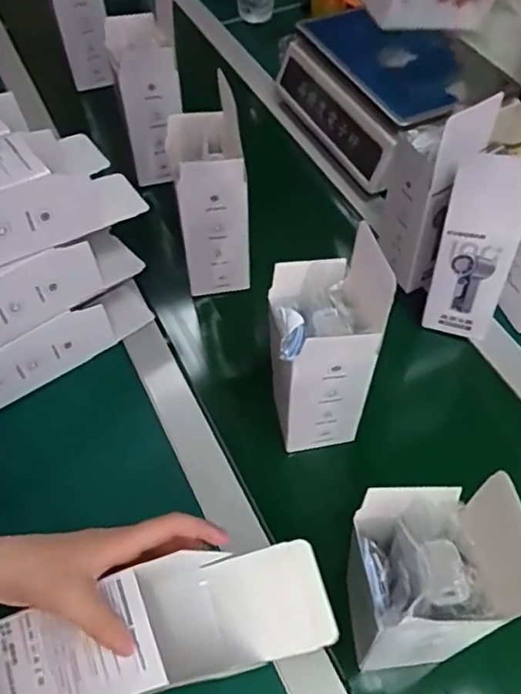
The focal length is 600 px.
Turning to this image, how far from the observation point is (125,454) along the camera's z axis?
2.322 ft

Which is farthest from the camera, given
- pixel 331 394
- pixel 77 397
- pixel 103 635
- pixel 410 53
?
pixel 410 53

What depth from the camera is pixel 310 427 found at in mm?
578

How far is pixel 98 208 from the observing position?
58.5 cm

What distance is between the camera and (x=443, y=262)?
1.975 ft

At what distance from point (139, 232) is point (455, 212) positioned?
1.638ft

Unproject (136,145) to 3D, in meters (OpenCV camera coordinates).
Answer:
(-0.160, -0.263, 0.794)

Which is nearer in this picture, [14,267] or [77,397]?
[14,267]

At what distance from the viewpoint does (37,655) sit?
0.406 metres

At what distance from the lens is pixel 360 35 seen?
0.845 m

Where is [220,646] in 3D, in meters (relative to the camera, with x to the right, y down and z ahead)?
(-0.027, 0.205, 0.416)

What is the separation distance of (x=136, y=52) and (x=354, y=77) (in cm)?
33.1

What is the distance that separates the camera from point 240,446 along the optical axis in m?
0.902

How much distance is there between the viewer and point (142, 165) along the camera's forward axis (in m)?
0.821

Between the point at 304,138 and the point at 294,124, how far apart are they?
0.038m

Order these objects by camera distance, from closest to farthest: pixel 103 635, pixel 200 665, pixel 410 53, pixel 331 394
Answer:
pixel 103 635
pixel 200 665
pixel 331 394
pixel 410 53

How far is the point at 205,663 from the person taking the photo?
416mm

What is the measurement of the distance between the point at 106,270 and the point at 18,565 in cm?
34.5

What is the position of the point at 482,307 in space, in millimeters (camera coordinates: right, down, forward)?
(239, -42, 639)

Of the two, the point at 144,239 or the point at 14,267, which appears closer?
the point at 14,267

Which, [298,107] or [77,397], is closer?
[77,397]

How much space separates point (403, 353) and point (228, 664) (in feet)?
1.624

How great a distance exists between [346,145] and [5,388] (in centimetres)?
51.7
